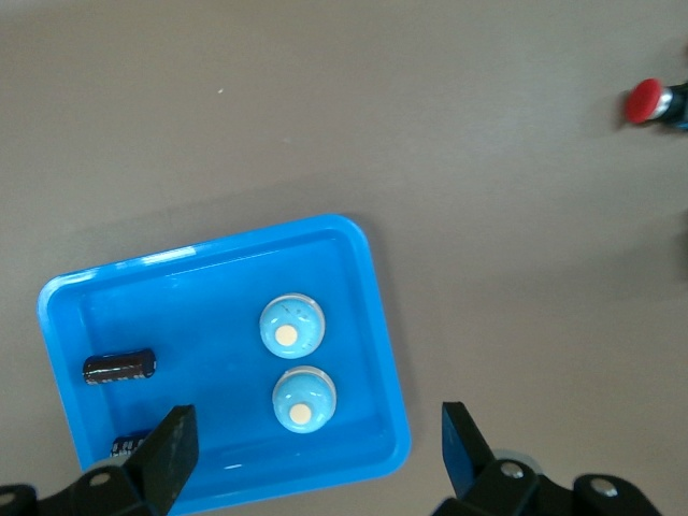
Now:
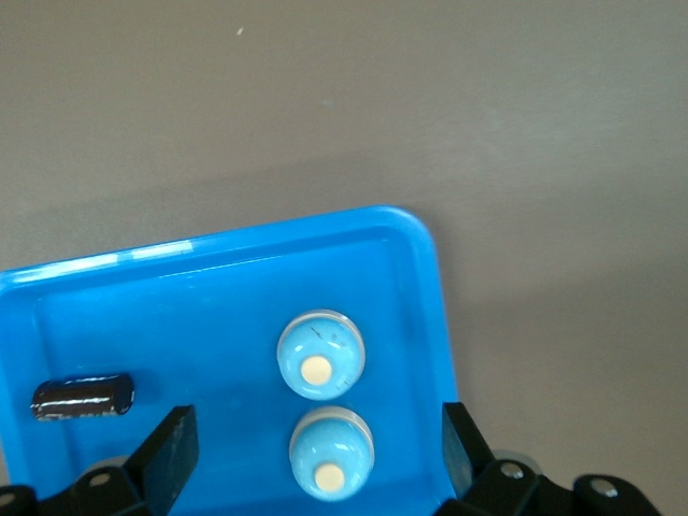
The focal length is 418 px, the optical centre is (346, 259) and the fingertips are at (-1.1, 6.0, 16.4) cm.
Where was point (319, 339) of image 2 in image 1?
[288, 313]
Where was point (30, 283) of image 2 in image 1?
[76, 283]
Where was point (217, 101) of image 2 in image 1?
[206, 143]
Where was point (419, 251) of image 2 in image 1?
[357, 247]
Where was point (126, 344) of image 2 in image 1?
[147, 326]
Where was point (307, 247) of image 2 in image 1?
[278, 247]
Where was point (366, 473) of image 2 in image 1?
[329, 412]
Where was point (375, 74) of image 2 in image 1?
[322, 117]
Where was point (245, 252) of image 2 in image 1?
[233, 252]
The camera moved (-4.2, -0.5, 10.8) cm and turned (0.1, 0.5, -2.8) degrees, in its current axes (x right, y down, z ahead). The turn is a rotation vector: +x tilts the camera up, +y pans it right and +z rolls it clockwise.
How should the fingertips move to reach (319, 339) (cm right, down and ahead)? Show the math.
Same point in image 1: (288, 313)
Lens distortion: small
With the camera's turn undone = (288, 313) rotated by (-0.1, -0.5, 2.8) degrees = (282, 311)
Disparity in x = 282 - 319 = -37 px
Pixels from centre = 282 - 346 = -64 px
Depth = (focal length * move right - pixels from centre * move ahead) / disparity = (418 * (-4.2) - (-64) * 10.8) / (-37) = (-1755.6 - (-691.2)) / (-37) = -1064.4 / (-37) = 28.8 cm
Right of the camera = (x - centre x) * depth / focal length = (319 - 346) * 28.8 / 418 = -1.9 cm
Down from the camera = (y - centre y) * depth / focal length = (339 - 259) * 28.8 / 418 = 5.5 cm
From the fingertips = (right, down, depth) - fingertips = (-1.9, 5.5, 28.8) - (-1.1, 6.0, 16.4) = (-0.8, -0.5, 12.4) cm
Between the fingers? no
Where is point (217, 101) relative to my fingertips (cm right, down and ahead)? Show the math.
Same point in image 1: (206, 143)
Lens distortion: small
With the camera's turn undone = (206, 143) rotated by (-0.1, -0.5, 2.8) degrees = (208, 137)
Disparity in y = 137 - 101 = 36 px
Pixels from centre = 137 - 259 = -122 px
Depth = (focal length * move down - pixels from centre * move ahead) / disparity = (418 * (-0.5) - (-122) * 10.8) / 36 = (-209 - (-1317.6)) / 36 = 1108.6 / 36 = 30.8 cm
Right of the camera ≈ -9.6 cm
Down from the camera ≈ -11.8 cm
From the fingertips = (right, down, depth) - fingertips = (-9.6, -11.8, 30.8) - (-1.1, 6.0, 16.4) = (-8.5, -17.8, 14.4) cm
Between the fingers? no
